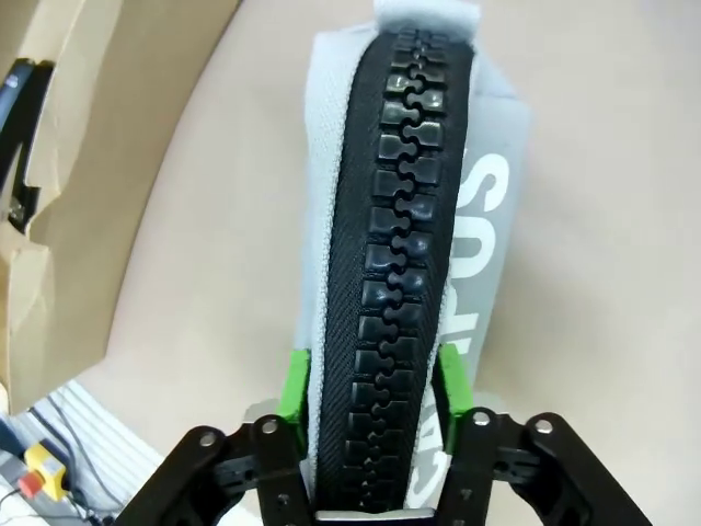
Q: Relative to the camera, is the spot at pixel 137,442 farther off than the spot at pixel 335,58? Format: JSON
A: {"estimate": true}
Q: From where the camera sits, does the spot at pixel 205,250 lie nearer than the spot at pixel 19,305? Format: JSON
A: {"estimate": false}
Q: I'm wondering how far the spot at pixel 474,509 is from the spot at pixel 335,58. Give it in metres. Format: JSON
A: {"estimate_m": 0.110}
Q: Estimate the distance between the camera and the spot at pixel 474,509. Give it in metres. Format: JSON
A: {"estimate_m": 0.069}
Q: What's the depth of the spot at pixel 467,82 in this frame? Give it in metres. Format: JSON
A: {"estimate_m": 0.089}
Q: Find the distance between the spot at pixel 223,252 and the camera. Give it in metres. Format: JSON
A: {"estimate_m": 0.188}
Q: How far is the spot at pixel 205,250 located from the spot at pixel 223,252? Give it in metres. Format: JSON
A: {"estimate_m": 0.011}
